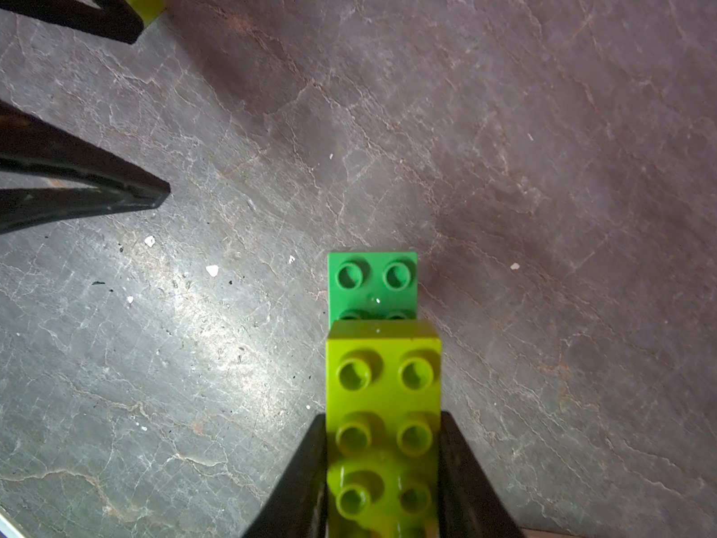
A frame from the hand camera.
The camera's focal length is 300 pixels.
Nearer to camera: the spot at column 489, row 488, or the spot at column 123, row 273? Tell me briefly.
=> That would be the spot at column 489, row 488.
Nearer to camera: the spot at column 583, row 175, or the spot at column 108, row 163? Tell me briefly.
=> That would be the spot at column 108, row 163.
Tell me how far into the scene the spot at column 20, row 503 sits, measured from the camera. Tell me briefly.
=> Its depth is about 9.9 in.
